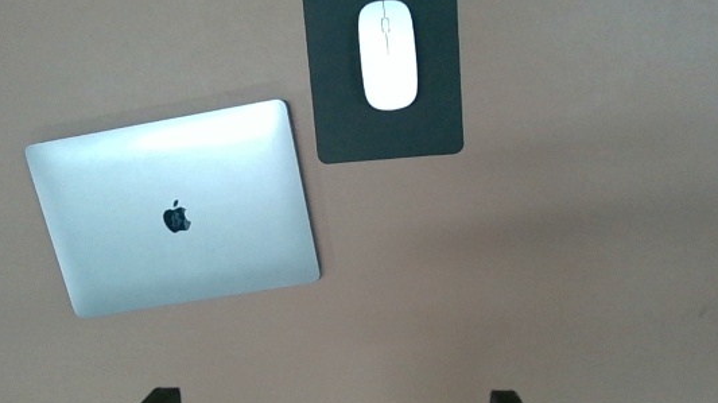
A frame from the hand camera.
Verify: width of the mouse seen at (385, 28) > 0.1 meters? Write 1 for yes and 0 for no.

0

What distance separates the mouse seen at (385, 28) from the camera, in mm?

543 millimeters

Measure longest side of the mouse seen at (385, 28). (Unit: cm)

11.2 centimeters

